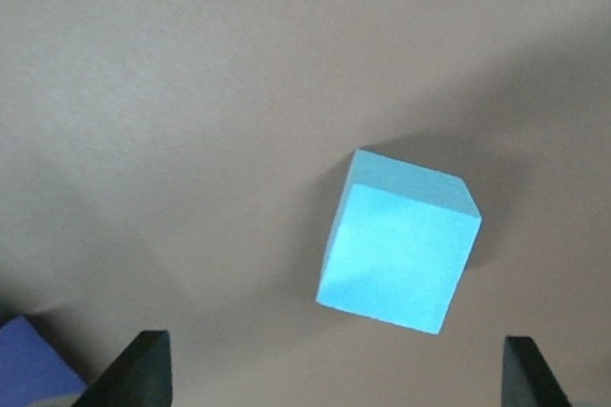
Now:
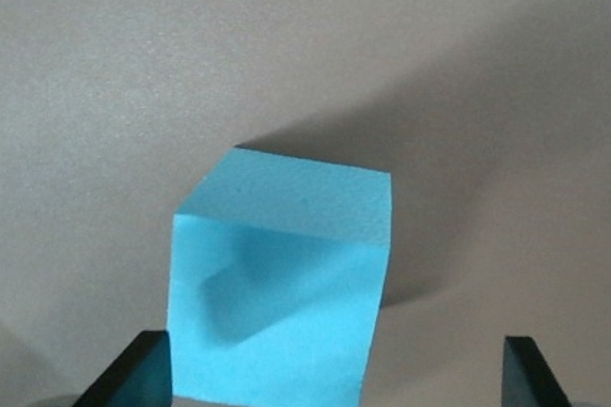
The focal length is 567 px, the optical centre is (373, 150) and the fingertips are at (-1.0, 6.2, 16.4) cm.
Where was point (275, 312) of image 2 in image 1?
[401, 253]
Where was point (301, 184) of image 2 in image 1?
[414, 177]
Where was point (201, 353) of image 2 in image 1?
[348, 277]
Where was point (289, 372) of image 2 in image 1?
[401, 294]
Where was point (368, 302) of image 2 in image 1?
[461, 252]
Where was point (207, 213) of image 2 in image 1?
[369, 186]
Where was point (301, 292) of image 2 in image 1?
[420, 241]
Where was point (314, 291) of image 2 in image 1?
[429, 241]
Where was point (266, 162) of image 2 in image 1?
[384, 161]
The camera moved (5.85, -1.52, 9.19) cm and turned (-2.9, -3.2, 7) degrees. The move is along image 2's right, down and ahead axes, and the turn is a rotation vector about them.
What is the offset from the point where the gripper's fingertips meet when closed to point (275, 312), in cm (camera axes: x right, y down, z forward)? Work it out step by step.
Same point in image 1: (401, 253)
Lens distortion: small
Corrected for the turn = (401, 253) rotated by (2.9, 3.2, -7) degrees = (443, 218)
Disparity in x = 443 - 275 = 168 px
Pixels from centre = 443 - 373 = 70 px
Depth = (focal length * move right - pixels from centre * move ahead) / disparity = (567 * 5.85 - 70 * 9.19) / 168 = (3316.95 - 643.3) / 168 = 2673.65 / 168 = 15.9 cm
Right of the camera = (x - centre x) * depth / focal length = (275 - 373) * 15.9 / 567 = -2.7 cm
Down from the camera = (y - centre y) * depth / focal length = (312 - 150) * 15.9 / 567 = 4.5 cm
From the fingertips = (right, down, depth) - fingertips = (-2.7, 4.5, 15.9) - (-1.0, 6.2, 16.4) = (-1.7, -1.7, -0.5) cm
Between the fingers? maybe
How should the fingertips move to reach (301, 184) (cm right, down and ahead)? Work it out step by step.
Same point in image 1: (414, 177)
Lens distortion: small
Corrected for the turn = (414, 177) rotated by (2.9, 3.2, -7) degrees = (447, 141)
Disparity in x = 447 - 301 = 146 px
Pixels from centre = 447 - 373 = 74 px
Depth = (focal length * move right - pixels from centre * move ahead) / disparity = (567 * 5.85 - 74 * 9.19) / 146 = (3316.95 - 680.06) / 146 = 2636.89 / 146 = 18.1 cm
Right of the camera = (x - centre x) * depth / focal length = (301 - 373) * 18.1 / 567 = -2.3 cm
Down from the camera = (y - centre y) * depth / focal length = (184 - 150) * 18.1 / 567 = 1.1 cm
From the fingertips = (right, down, depth) - fingertips = (-2.3, 1.1, 18.1) - (-1.0, 6.2, 16.4) = (-1.3, -5.1, 1.7) cm
Between the fingers? no
